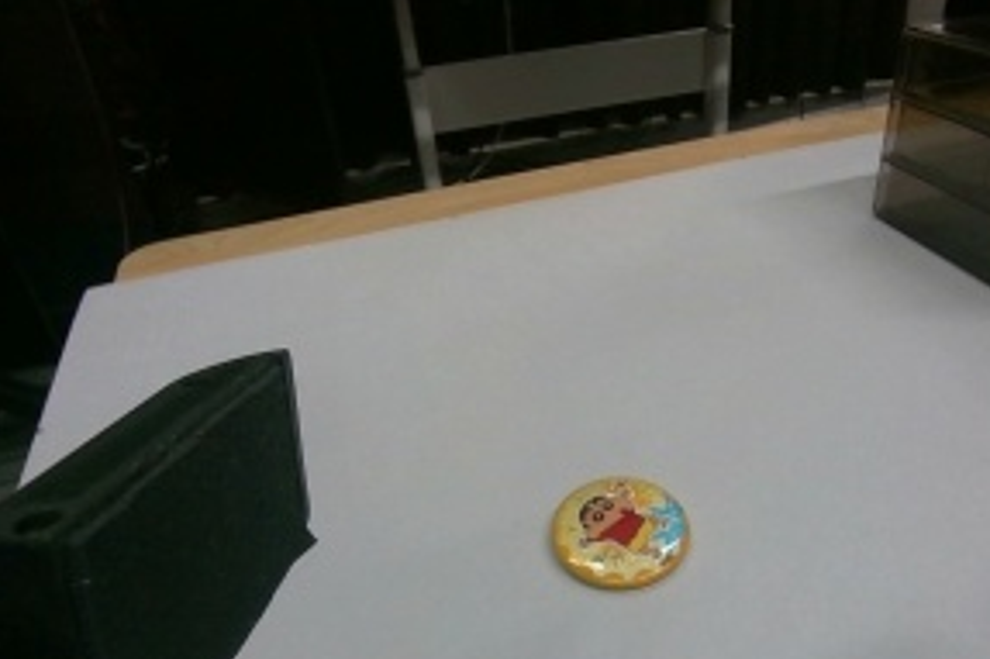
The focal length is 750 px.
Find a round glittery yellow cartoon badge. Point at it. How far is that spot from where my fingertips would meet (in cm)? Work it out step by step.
Where the fingertips would meet: at (664, 402), depth ≈ 11.4 cm
Round glittery yellow cartoon badge: at (619, 533), depth ≈ 23.8 cm
Forward = object depth - fingertip depth = 23.8 - 11.4 = 12.4 cm
Right of the fingertips ≈ -0.4 cm
Down from the fingertips ≈ 5.0 cm
Total distance = sqrt(forward^2 + right^2 + down^2) = sqrt(12.4^2 + (-0.4)^2 + 5.0^2) = 13.4 cm
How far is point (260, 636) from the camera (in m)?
0.22
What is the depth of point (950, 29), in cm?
35.9
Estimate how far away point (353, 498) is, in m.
0.26
